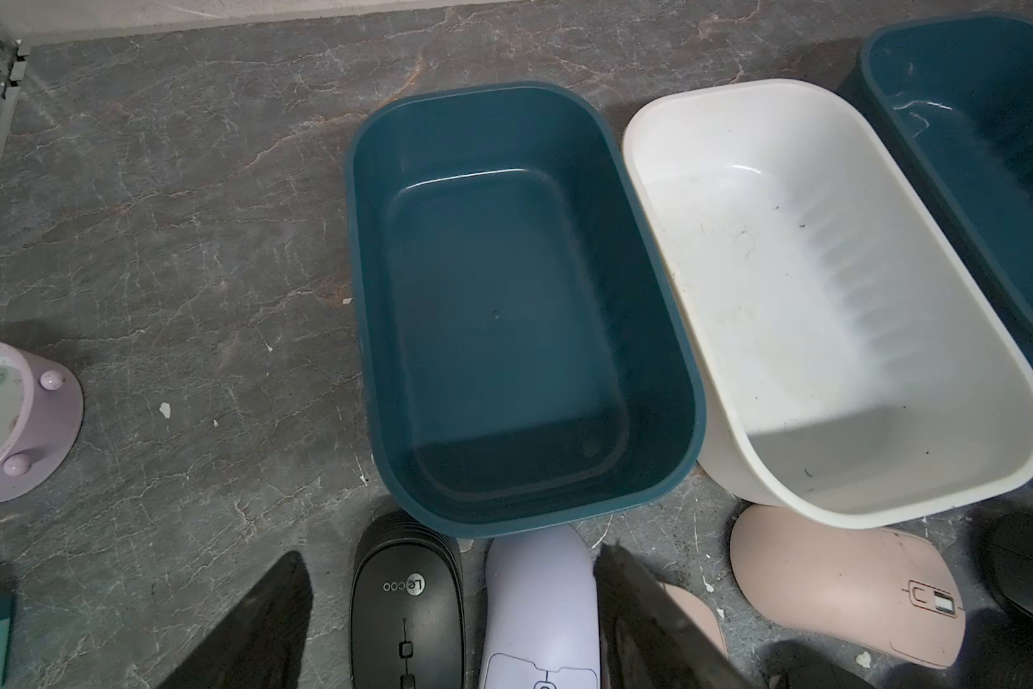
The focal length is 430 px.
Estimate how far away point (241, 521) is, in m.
0.25
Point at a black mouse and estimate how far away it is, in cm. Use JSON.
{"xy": [407, 595], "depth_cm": 21.1}
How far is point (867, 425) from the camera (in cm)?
26.5
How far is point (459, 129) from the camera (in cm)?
29.3
